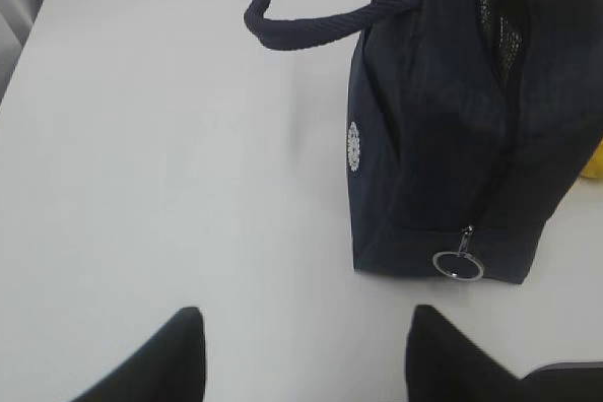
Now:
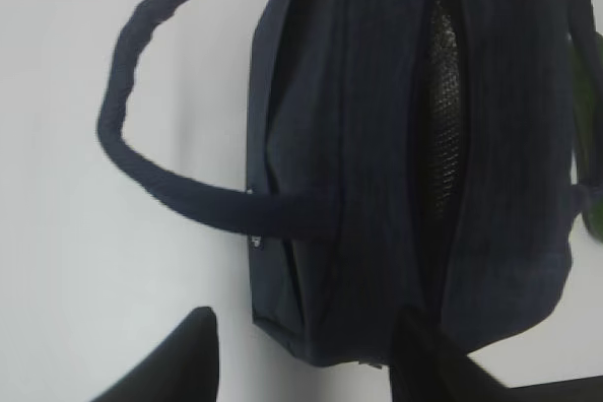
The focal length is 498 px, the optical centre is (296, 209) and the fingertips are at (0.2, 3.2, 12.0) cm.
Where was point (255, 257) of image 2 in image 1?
[353, 190]
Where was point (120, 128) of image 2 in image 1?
[263, 13]
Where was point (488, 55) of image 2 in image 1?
out of view
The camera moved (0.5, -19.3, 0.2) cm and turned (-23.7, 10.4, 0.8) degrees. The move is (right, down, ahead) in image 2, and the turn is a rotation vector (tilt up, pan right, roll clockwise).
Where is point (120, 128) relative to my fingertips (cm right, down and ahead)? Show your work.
Match in image 1: (263, 13)
Lens distortion: small
Corrected for the turn = (263, 13) rotated by (23.7, -10.4, -0.8) degrees = (136, -306)
Parallax in y = -306 - 128 = -434 px
Pixels from centre = -306 - 209 = -515 px
Depth = (focal length · move down - pixels from centre · move ahead) / parallax = (498 · (-19.3) - (-515) · 0.2) / (-434) = (-9611.4 - (-103)) / (-434) = -9508.4 / (-434) = 21.9 cm
Right of the camera = (x - centre x) · depth / focal length = (120 - 296) · 21.9 / 498 = -7.7 cm
Down from the camera = (y - centre y) · depth / focal length = (128 - 209) · 21.9 / 498 = -3.6 cm
From the fingertips = (right, down, depth) - fingertips = (-7.7, -3.6, 21.9) - (0.2, 3.2, 12.0) = (-7.9, -6.8, 9.9) cm
Between the fingers? no
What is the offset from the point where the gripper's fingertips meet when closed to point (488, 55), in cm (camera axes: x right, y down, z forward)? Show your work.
Match in image 1: out of view, so can't triangulate
Depth by eye ≈ 18.7 cm
Right of the camera = (x - centre x) · depth / focal length = (488 - 296) · 18.7 / 498 = 7.2 cm
Down from the camera = (y - centre y) · depth / focal length = (55 - 209) · 18.7 / 498 = -5.8 cm
From the fingertips = (right, down, depth) - fingertips = (7.2, -5.8, 18.7) - (0.2, 3.2, 12.0) = (7.0, -9.0, 6.7) cm
Between the fingers? no
